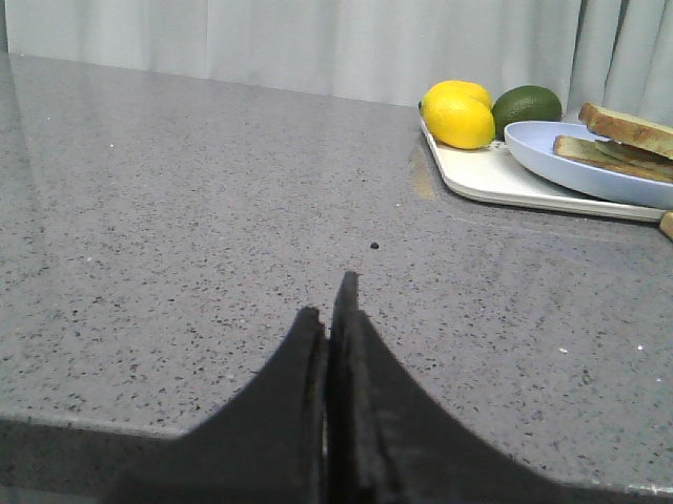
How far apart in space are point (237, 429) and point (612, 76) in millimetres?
801

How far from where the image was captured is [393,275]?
30.4cm

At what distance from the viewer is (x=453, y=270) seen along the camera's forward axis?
317 millimetres

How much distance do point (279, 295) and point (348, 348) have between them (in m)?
0.180

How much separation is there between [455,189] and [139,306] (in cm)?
27.2

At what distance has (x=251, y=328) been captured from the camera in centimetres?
24.6

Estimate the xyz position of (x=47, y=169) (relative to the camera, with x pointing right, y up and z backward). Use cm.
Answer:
(-21.4, 4.5, -38.7)

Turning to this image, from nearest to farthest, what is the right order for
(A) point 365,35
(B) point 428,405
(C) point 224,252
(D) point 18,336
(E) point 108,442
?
(B) point 428,405 → (E) point 108,442 → (D) point 18,336 → (C) point 224,252 → (A) point 365,35

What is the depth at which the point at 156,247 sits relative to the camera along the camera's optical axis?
0.303 m

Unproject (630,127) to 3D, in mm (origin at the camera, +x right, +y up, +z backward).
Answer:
(244, 86, -435)

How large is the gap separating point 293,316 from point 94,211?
0.165 meters

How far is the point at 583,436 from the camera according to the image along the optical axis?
0.684ft

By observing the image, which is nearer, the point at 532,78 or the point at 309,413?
the point at 309,413

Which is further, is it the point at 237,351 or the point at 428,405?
the point at 237,351

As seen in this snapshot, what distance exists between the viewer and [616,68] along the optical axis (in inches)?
28.24

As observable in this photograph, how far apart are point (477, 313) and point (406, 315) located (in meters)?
0.041

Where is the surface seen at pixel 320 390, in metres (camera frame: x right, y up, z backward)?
(-0.003, -0.029, -0.093)

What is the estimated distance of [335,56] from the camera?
71.4 centimetres

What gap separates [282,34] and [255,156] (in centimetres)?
30.8

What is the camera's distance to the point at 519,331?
269mm

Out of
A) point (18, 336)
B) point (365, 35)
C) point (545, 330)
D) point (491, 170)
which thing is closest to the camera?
point (18, 336)

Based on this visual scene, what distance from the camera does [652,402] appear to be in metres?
0.230

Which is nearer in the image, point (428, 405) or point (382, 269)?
point (428, 405)
